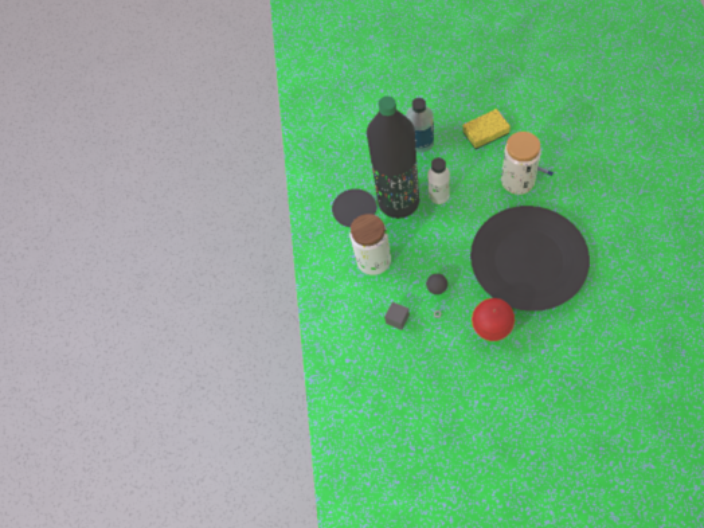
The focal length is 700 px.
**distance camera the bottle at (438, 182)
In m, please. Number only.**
1.39

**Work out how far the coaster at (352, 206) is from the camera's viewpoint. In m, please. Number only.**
1.48

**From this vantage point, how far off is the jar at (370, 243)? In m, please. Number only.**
1.29

